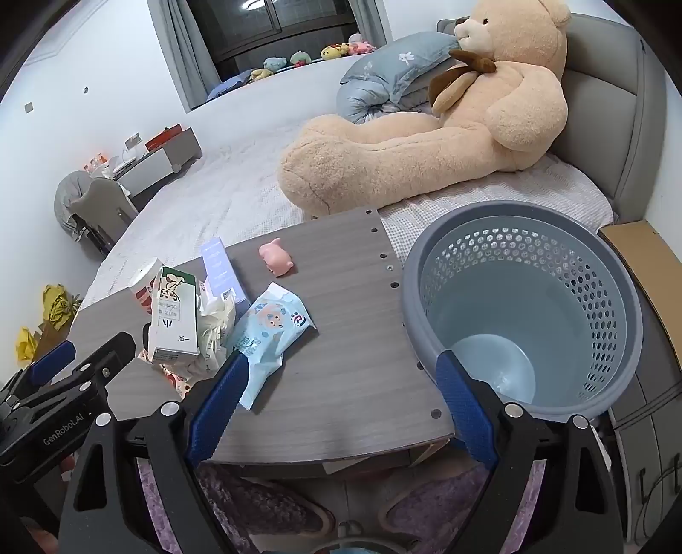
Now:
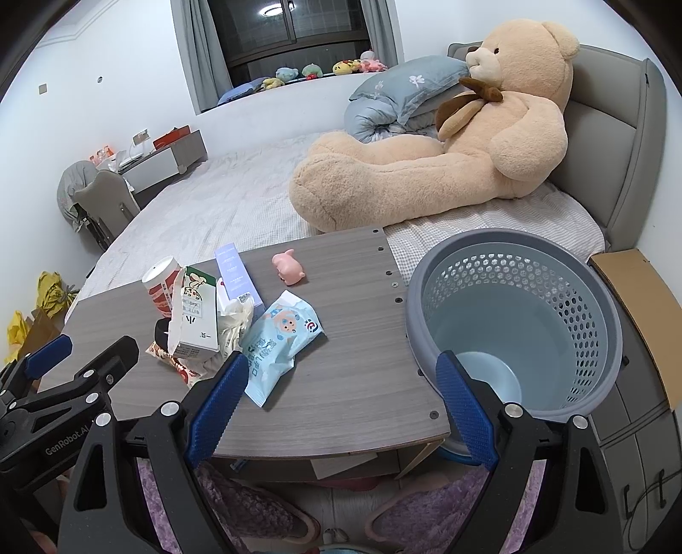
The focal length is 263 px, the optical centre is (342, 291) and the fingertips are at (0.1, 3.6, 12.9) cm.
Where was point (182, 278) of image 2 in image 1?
[159, 279]
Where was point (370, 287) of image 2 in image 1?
[363, 272]
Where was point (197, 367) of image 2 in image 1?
[182, 371]
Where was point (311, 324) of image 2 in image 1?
[298, 317]
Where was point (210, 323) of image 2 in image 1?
[189, 324]
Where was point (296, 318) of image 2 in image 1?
[281, 312]
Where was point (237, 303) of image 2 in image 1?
[219, 301]
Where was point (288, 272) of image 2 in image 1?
[275, 263]
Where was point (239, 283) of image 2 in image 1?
[223, 279]
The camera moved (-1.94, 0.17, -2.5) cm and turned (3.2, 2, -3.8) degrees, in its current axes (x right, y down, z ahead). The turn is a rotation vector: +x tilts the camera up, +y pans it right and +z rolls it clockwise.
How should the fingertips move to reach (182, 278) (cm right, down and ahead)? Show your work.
Match in image 1: (159, 279)
Lens distortion: too large to triangulate
Depth ≈ 20.5 cm
Right of the camera ≈ -14.5 cm
Down from the camera ≈ -1.2 cm
From the fingertips = (right, down, depth) − fingertips = (-14.5, -1.2, 20.5) − (0.1, 3.6, 12.9) = (-14.6, -4.8, 7.6) cm
Between the fingers? no
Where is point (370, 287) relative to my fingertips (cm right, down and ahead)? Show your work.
Match in image 1: (363, 272)
Lens distortion: small
Corrected for the turn = (363, 272) rotated by (-3.2, -2, 3.8) degrees = (354, 288)
Parallax in x = 354 − 370 = -16 px
Pixels from centre = 354 − 342 = 12 px
Depth = (focal length × move right − pixels from centre × move ahead) ÷ parallax = (263 × (-1.94) − 12 × (-2.5)) ÷ (-16) = (-510.22 − (-30)) ÷ (-16) = -480.22 ÷ (-16) = 30.0 cm
Right of the camera = (x − centre x) × depth ÷ focal length = (370 − 342) × 30.0 ÷ 263 = 3.2 cm
Down from the camera = (y − centre y) × depth ÷ focal length = (287 − 291) × 30.0 ÷ 263 = -0.5 cm
From the fingertips = (right, down, depth) − fingertips = (3.2, -0.5, 30.0) − (0.1, 3.6, 12.9) = (3.1, -4.1, 17.1) cm
Between the fingers? no
